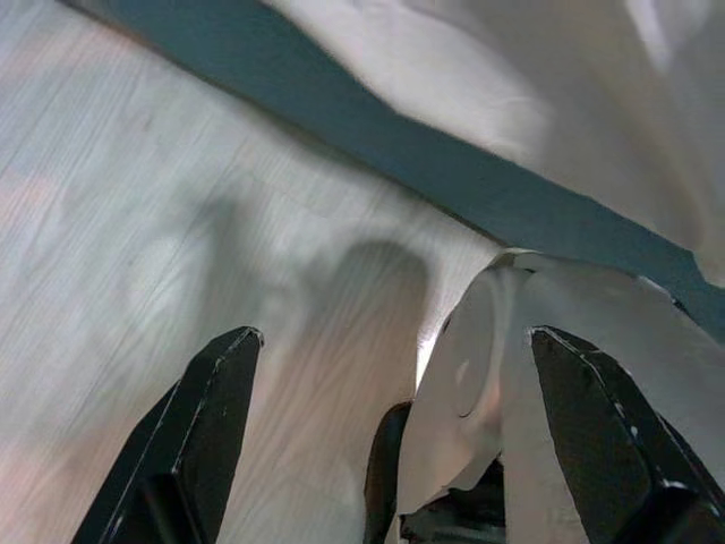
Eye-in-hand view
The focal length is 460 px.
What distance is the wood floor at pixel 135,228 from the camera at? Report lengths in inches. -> 18.8 inches
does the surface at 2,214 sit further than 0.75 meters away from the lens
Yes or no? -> no
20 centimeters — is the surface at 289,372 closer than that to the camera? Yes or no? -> no
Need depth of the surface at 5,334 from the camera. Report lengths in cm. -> 45.6 centimeters
